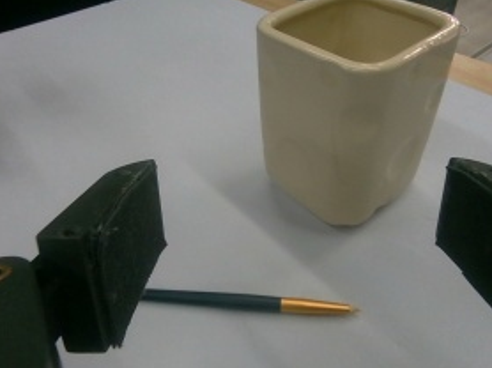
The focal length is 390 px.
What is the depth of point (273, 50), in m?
0.186
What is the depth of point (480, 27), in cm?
204.1
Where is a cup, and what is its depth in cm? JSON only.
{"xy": [351, 103], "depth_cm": 16.8}
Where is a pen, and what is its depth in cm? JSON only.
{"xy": [248, 301], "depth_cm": 19.8}
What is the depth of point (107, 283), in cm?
7.0
